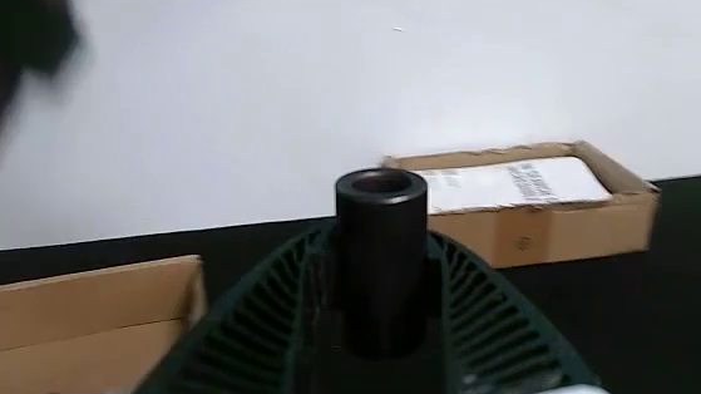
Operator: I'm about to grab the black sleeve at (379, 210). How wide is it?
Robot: 0.019 metres wide.
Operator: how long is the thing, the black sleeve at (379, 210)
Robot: 0.041 metres end to end.
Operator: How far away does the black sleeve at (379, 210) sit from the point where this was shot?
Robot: It's 0.115 metres away.
